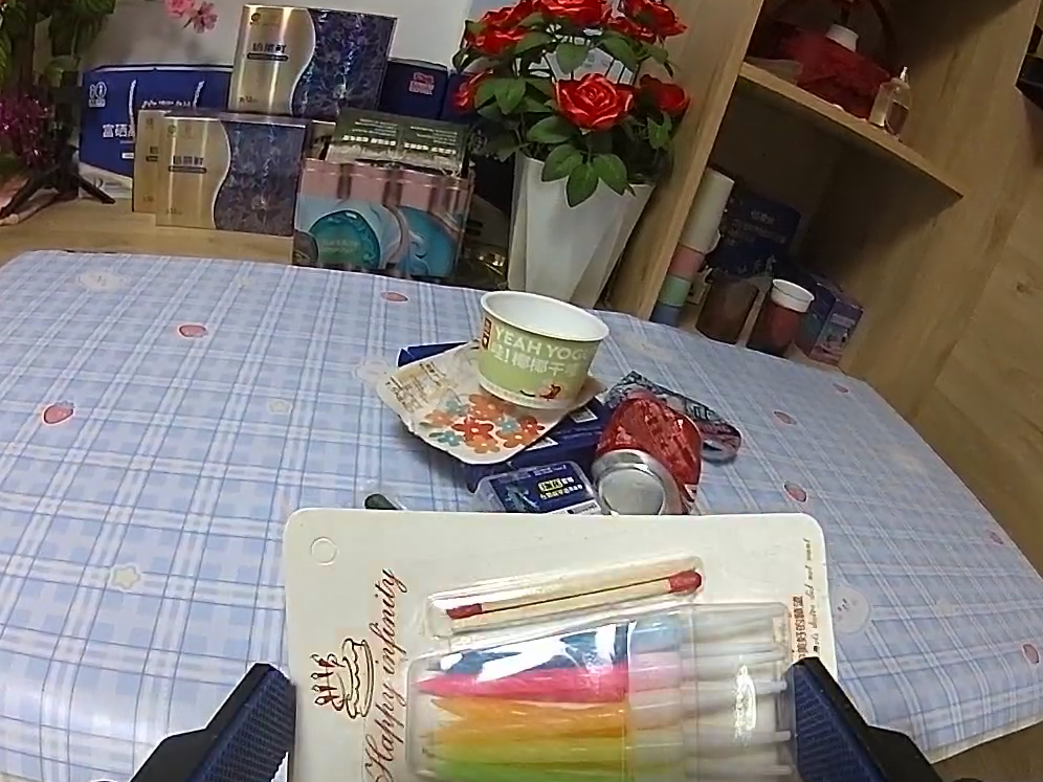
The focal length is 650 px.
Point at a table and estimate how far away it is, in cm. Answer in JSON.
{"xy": [45, 460], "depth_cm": 33.9}
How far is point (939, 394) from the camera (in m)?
0.901
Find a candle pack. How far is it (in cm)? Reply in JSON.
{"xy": [553, 690], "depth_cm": 11.4}
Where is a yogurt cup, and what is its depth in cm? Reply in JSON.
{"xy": [542, 344], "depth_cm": 38.8}
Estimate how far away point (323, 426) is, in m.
0.450
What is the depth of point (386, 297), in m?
0.655
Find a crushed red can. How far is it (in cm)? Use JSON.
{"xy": [647, 454], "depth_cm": 41.3}
